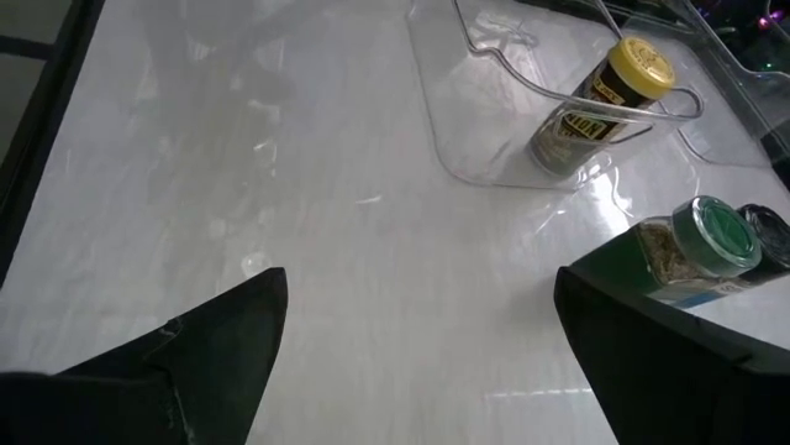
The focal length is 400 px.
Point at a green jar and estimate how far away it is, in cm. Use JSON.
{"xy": [675, 257], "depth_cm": 22.0}
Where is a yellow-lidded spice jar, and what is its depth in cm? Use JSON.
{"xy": [632, 79], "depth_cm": 26.8}
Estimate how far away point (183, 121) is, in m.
0.270
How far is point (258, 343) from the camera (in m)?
0.088
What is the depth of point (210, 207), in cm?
24.7
